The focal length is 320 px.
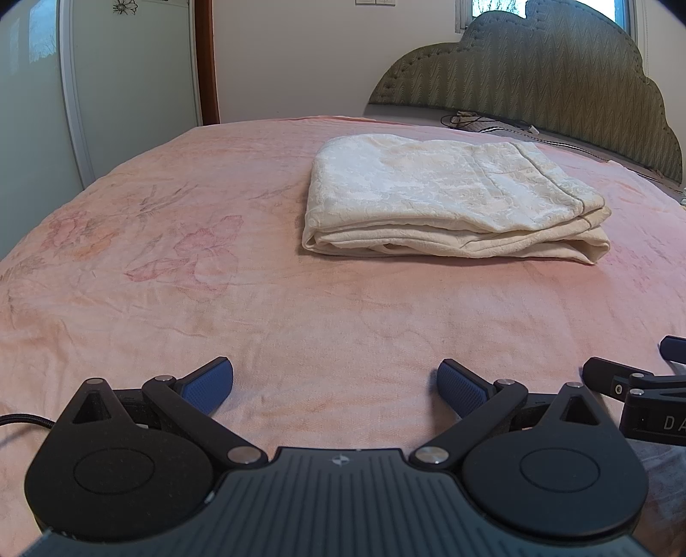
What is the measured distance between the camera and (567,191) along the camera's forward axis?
236mm

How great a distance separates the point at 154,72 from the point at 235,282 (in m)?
1.213

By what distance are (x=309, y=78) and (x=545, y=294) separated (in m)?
1.432

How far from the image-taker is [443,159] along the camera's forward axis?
1.049 ft

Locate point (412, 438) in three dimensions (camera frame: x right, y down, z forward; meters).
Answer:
(0.030, 0.062, 0.120)

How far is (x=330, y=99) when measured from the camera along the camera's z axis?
4.215 ft

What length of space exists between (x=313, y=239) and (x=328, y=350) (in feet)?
0.299

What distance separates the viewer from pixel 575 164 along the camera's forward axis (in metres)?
0.534

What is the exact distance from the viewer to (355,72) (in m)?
1.193

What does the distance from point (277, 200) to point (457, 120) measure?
121.1 centimetres

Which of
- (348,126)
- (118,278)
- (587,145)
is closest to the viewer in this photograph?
(118,278)

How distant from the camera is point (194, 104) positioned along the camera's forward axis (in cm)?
118.9

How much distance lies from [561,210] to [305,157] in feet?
1.018

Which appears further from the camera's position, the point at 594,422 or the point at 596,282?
the point at 596,282

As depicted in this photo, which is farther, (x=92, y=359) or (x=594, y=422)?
(x=92, y=359)

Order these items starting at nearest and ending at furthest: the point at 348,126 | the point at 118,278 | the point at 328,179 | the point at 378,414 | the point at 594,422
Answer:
the point at 594,422, the point at 378,414, the point at 118,278, the point at 328,179, the point at 348,126

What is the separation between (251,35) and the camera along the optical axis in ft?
3.572

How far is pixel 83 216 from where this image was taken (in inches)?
10.36

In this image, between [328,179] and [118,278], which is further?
[328,179]

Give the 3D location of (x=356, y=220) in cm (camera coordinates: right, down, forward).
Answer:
(1.0, -4.4, 20.3)

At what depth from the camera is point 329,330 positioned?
0.168m

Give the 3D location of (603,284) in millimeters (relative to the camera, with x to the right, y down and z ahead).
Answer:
(228, -3, 208)

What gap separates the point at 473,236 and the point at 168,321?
20.9 cm
